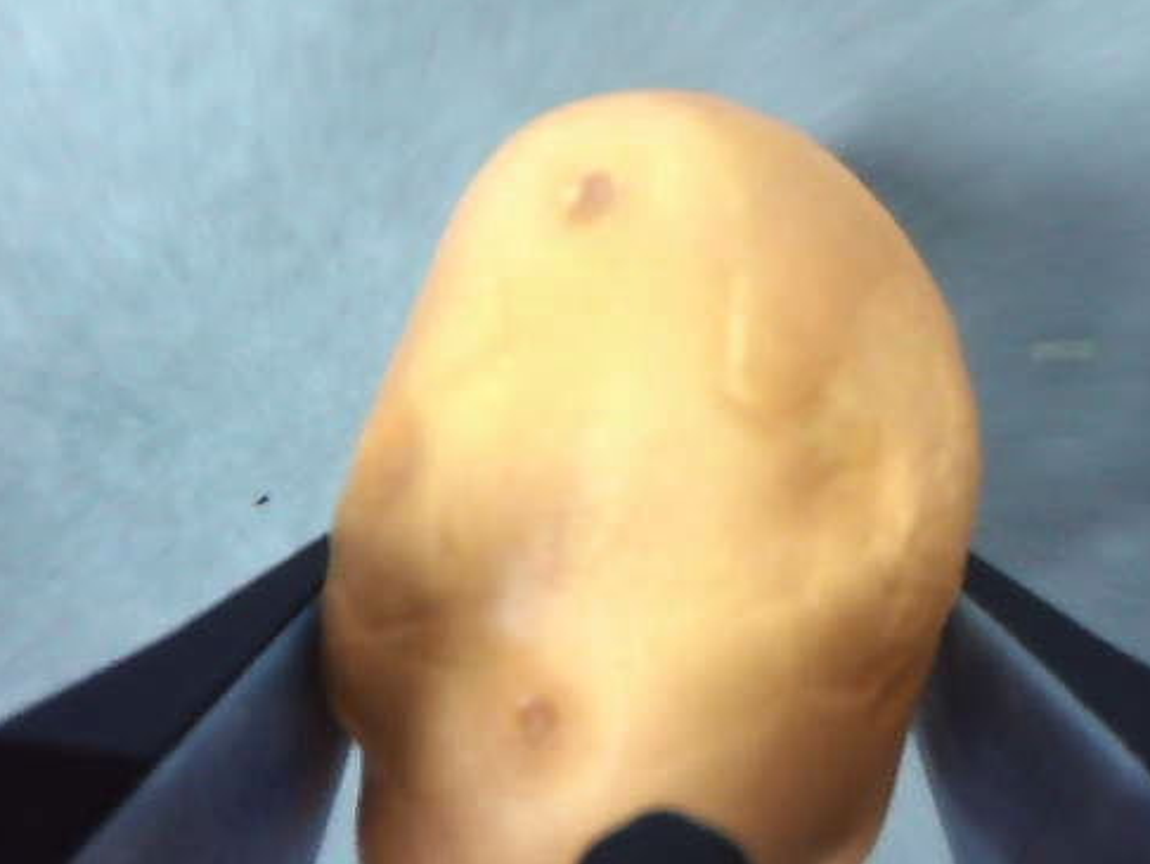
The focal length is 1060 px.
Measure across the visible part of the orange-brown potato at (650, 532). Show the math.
True size ~ 6.2 cm
Edges: (650, 91), (650, 808)
Size in pixels = 808 - 91 = 717 px
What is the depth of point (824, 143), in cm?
19.0
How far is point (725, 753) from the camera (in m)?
0.076
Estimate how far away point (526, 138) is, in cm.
10.1
